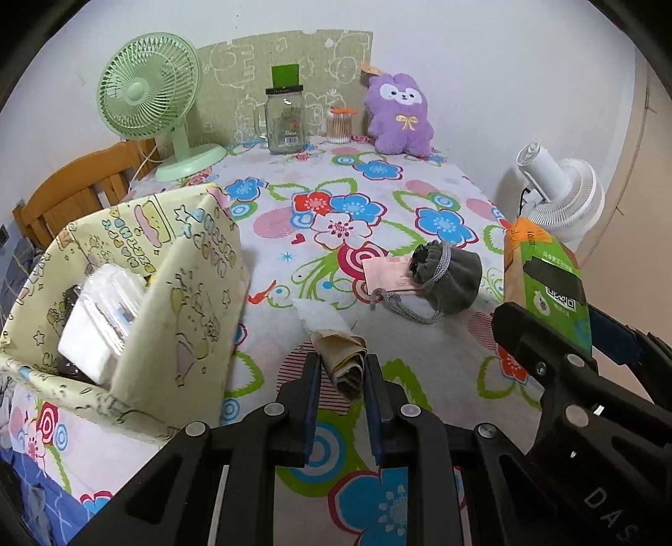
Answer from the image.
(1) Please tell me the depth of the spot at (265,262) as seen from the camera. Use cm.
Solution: Around 24.0 cm.
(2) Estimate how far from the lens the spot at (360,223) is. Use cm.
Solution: Around 28.2 cm.
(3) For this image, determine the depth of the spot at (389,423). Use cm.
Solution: Around 7.2 cm.
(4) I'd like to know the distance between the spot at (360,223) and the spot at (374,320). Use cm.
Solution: Around 13.1 cm.
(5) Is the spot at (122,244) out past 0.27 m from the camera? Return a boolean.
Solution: False
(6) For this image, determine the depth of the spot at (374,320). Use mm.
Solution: Around 198 mm.
